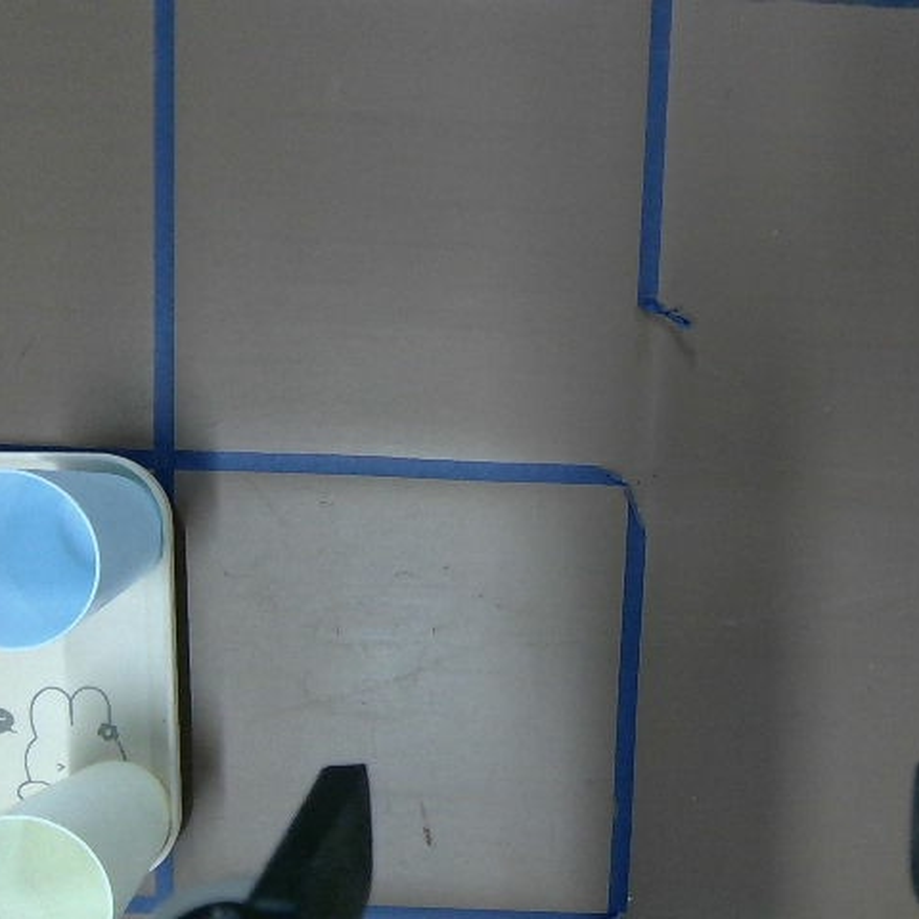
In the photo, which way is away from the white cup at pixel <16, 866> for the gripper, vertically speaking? up
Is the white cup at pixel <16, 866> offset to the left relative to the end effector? yes
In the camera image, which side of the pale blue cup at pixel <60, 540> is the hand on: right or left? right
